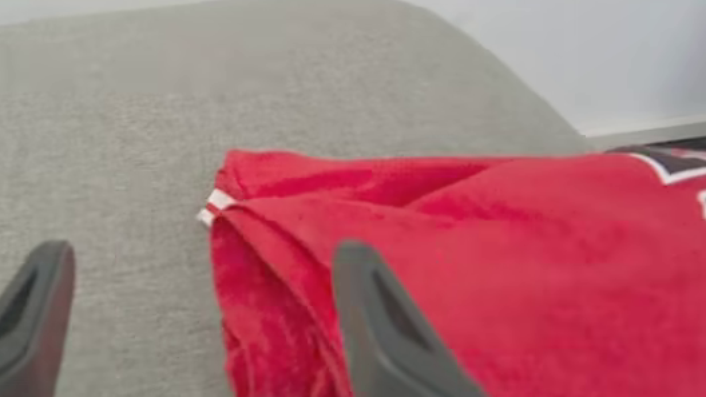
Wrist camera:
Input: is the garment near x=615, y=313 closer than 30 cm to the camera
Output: yep
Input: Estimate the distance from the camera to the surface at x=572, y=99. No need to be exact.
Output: 81 cm
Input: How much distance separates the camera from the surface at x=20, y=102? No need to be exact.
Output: 28 cm
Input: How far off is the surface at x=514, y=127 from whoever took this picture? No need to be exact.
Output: 34 cm
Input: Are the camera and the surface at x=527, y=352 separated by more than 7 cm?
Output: yep
